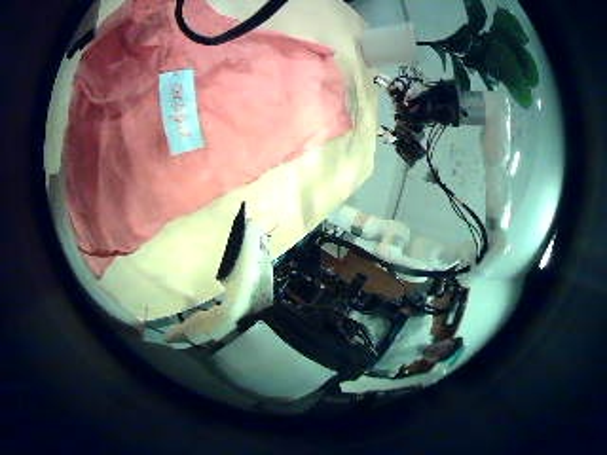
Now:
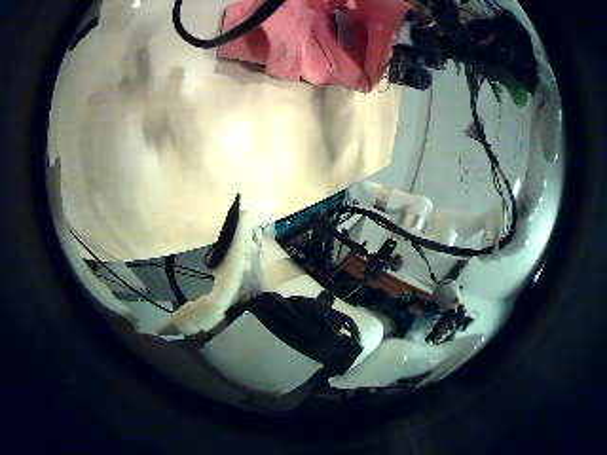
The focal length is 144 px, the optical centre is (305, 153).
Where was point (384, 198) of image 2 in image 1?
[360, 222]
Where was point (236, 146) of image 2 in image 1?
[190, 254]
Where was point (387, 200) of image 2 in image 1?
[364, 224]
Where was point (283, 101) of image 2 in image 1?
[212, 207]
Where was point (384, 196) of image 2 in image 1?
[360, 220]
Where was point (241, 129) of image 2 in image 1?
[188, 244]
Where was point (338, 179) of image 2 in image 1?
[304, 225]
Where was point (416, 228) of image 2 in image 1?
[390, 258]
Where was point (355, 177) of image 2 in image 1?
[327, 211]
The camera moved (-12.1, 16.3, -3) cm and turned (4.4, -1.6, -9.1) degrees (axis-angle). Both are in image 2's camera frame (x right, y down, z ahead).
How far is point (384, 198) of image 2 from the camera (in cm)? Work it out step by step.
In image 1: (360, 222)
Lens distortion: too large to triangulate
Estimated depth ≈ 46.1 cm
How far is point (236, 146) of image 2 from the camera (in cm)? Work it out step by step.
In image 1: (190, 254)
Lens distortion: too large to triangulate
Estimated depth ≈ 19.1 cm
